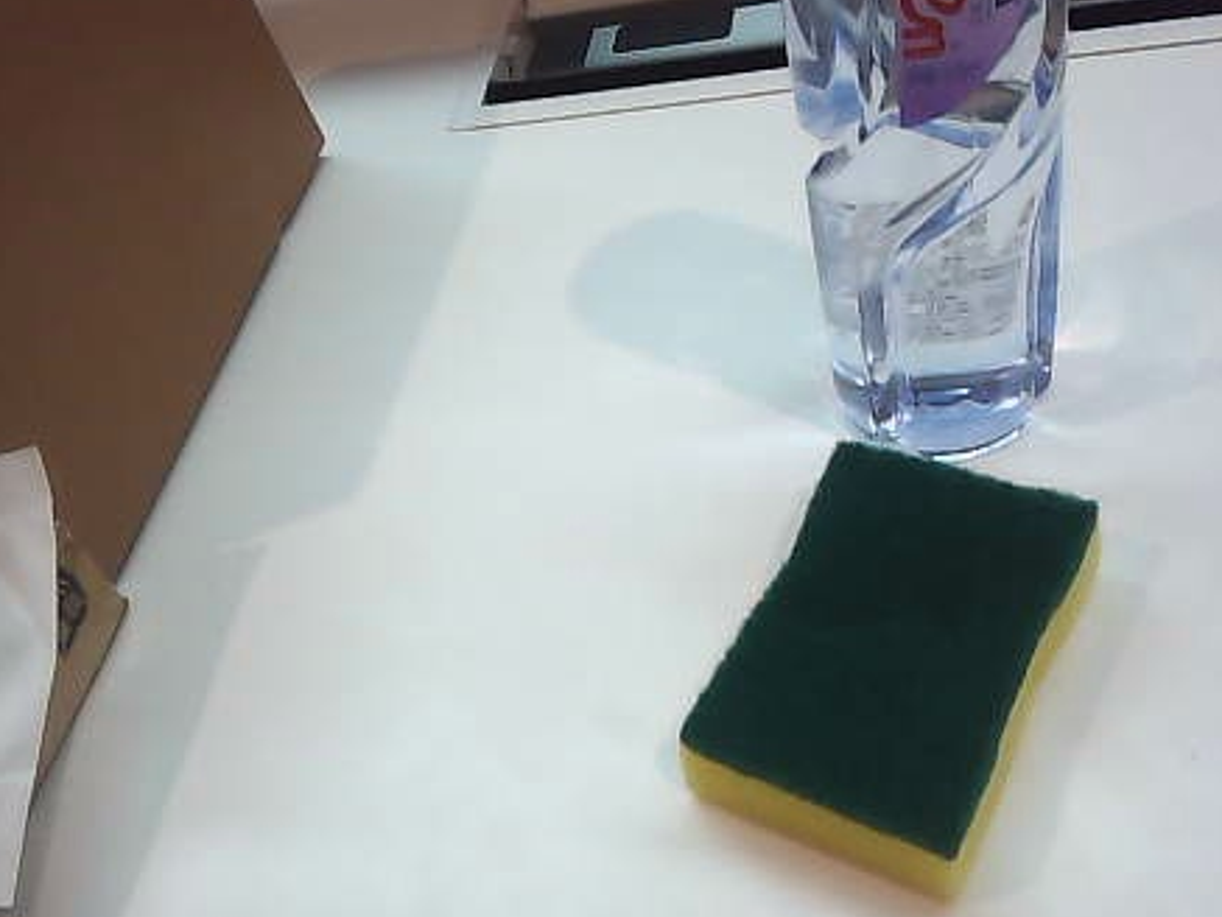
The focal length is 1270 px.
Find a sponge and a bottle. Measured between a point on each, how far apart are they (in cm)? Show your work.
Sponge: pixel (899, 652), depth ≈ 31.0 cm
Bottle: pixel (929, 121), depth ≈ 28.2 cm
Gap across the image ≈ 12.1 cm
Depth gap = 31.0 - 28.2 = 2.8 cm
Total distance = √(gap across the image² + depth gap²) = √(12.1² + 2.8²) = 12.4 cm
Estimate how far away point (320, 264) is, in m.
0.516
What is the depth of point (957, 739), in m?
0.293
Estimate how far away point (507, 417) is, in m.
0.433
